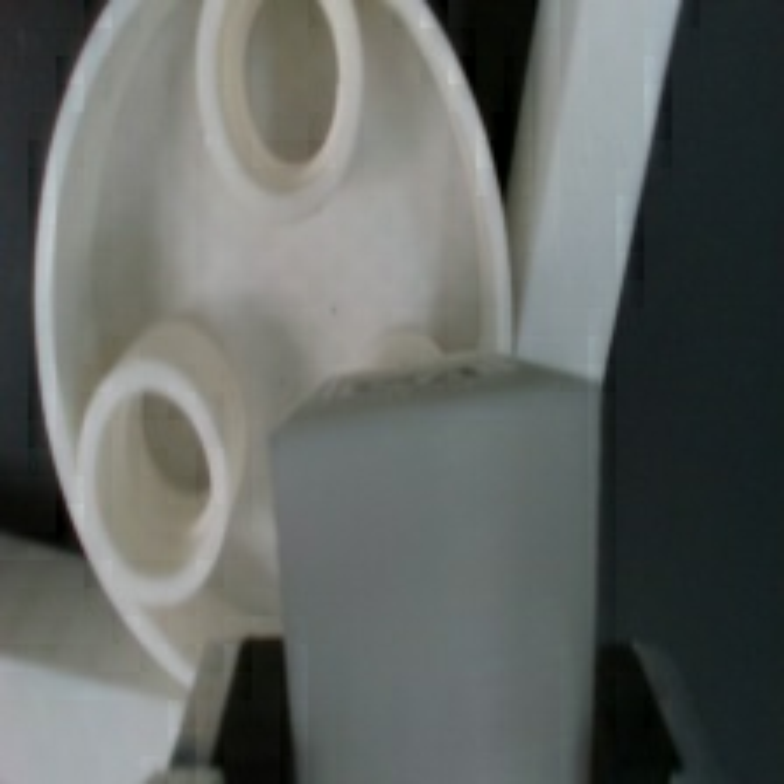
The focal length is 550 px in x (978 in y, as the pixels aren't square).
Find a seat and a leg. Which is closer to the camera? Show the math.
Seat: pixel (386, 264), depth ≈ 14.1 cm
Leg: pixel (439, 526), depth ≈ 6.8 cm
Compare the depths: 6.8 < 14.1
Answer: leg
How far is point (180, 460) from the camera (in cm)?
14.7
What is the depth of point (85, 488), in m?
0.12
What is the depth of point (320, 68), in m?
0.13
